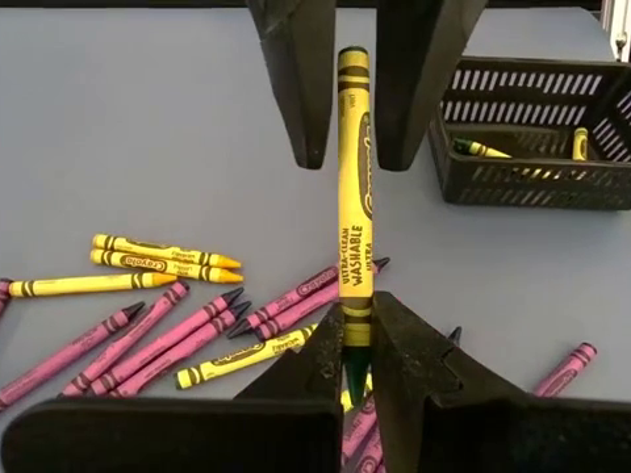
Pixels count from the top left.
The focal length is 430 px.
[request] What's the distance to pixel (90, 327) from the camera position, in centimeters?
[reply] ~22.6 centimeters
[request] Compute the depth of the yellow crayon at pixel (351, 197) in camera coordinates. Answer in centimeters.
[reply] ~10.9 centimeters
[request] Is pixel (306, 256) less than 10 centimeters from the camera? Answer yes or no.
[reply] no
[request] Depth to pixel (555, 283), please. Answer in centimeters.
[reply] ~25.9 centimeters
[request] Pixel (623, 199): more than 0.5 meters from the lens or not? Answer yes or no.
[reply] no
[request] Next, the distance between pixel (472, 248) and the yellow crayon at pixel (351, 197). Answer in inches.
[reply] ~7.4 inches
